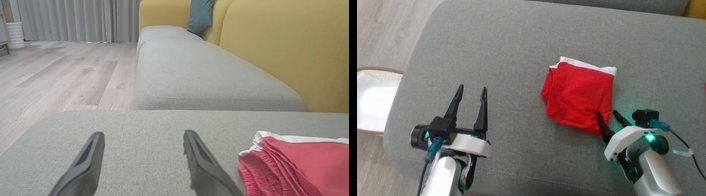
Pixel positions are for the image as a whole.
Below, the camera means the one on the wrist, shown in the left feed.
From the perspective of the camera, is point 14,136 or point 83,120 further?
point 14,136

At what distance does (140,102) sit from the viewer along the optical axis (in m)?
0.680

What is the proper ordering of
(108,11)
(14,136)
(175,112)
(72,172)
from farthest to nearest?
1. (108,11)
2. (14,136)
3. (175,112)
4. (72,172)

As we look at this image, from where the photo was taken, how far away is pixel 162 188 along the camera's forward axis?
0.250 meters

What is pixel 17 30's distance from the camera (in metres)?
2.644

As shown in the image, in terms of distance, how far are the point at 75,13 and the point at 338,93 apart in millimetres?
3732

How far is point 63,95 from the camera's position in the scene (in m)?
1.376

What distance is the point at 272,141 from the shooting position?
0.900 feet

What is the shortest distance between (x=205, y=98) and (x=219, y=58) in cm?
43.1

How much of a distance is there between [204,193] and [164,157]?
0.234 meters

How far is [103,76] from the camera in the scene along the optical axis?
6.001ft

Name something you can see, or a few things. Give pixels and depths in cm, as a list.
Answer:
- garment (317, 186): 20.8 cm
- teal pillow (203, 3): 184.8 cm

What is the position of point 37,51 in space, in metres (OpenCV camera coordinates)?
(-1.910, -0.671, 2.648)

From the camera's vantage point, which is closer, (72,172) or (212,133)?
(72,172)

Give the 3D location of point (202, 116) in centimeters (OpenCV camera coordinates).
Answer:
(5.9, 4.2, 45.3)

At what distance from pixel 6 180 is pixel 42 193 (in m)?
0.072

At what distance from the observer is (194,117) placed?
45.1 cm

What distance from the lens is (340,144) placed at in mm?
278
